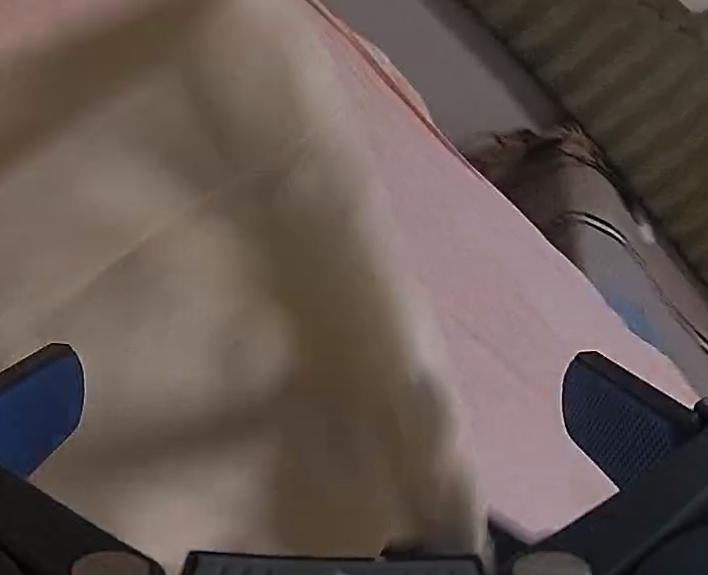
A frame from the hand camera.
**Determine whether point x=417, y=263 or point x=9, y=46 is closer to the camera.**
point x=9, y=46

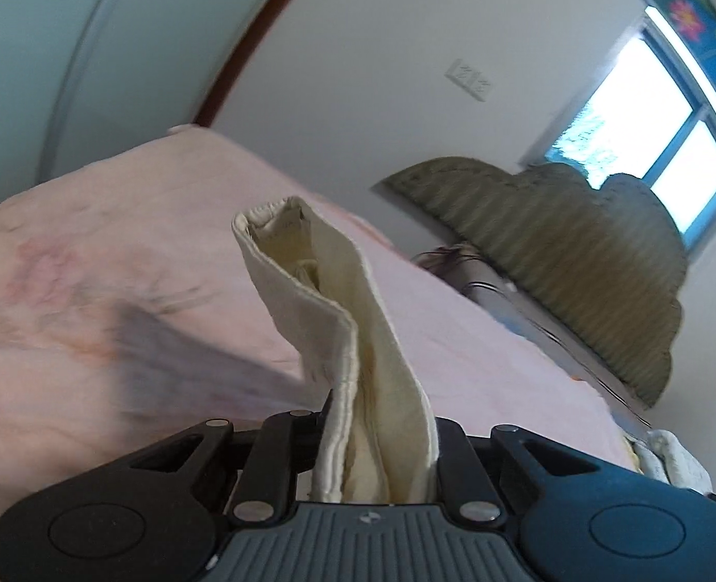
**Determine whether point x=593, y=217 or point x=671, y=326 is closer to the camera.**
point x=593, y=217

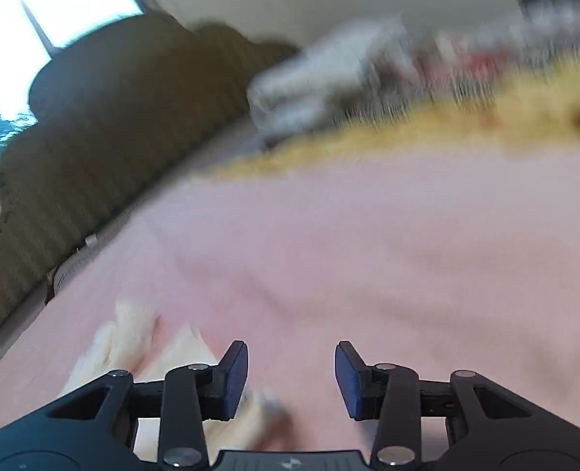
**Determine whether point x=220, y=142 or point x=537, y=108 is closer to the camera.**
point x=537, y=108

